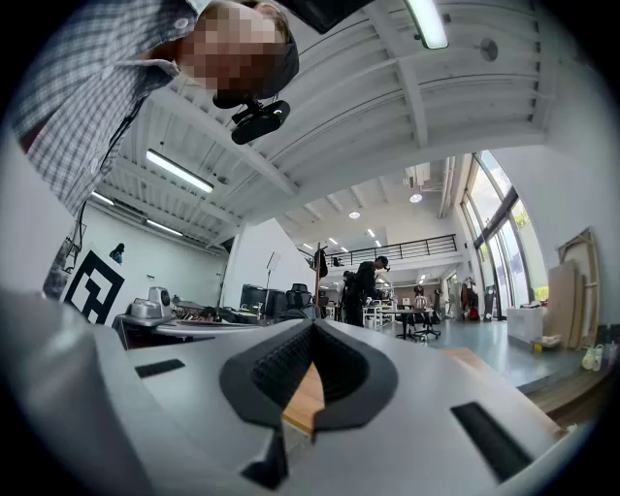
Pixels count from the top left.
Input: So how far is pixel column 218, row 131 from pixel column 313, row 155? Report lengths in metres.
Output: About 1.23 metres apart.
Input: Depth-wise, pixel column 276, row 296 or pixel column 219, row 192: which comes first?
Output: I'd say pixel column 219, row 192.
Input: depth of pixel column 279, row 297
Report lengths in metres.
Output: About 3.65 metres from the camera.
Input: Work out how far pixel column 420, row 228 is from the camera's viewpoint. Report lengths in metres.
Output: It's about 5.11 metres away.
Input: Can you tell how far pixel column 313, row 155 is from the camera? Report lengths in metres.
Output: The camera is 1.81 metres from pixel column 313, row 155.
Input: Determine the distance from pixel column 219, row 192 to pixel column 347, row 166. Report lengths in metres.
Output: About 2.46 metres apart.
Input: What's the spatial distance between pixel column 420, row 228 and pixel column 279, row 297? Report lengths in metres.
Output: Best guess: 5.86 metres.
